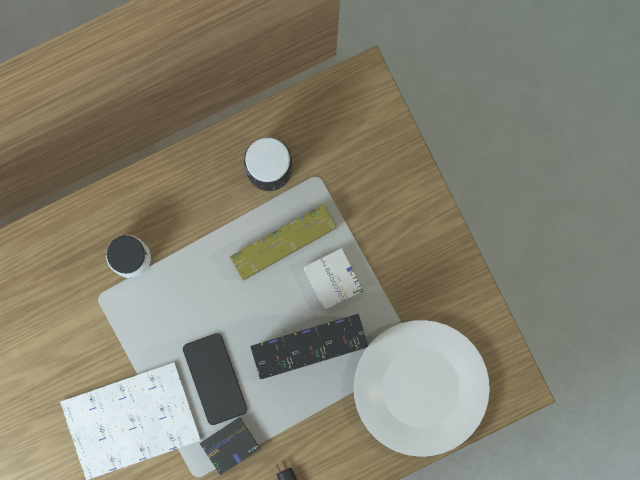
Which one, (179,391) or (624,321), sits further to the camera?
(624,321)

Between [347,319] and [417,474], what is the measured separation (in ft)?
3.602

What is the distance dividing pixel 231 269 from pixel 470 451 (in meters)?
1.078

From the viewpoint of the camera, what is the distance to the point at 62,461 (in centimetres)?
312.0

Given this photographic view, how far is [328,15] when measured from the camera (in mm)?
3582

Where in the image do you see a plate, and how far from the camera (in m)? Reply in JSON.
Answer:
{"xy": [421, 388], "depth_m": 3.127}

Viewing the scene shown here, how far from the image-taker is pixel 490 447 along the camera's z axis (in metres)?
3.989

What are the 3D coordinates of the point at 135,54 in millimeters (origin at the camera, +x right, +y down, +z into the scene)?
(-335, -336, 3101)

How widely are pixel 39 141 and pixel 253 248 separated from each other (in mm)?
577

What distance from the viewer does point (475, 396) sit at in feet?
10.224

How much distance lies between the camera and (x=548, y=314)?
4.016 m

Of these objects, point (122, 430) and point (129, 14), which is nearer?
point (129, 14)

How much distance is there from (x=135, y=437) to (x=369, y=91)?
2.524 ft

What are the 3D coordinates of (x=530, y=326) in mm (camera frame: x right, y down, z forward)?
(494, 203, 4014)

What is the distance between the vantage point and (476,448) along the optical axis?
398.9cm

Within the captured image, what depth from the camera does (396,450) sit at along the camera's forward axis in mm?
3099

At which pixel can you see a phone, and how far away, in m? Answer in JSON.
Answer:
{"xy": [214, 379], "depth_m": 3.123}

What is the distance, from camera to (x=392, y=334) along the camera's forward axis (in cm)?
312.1
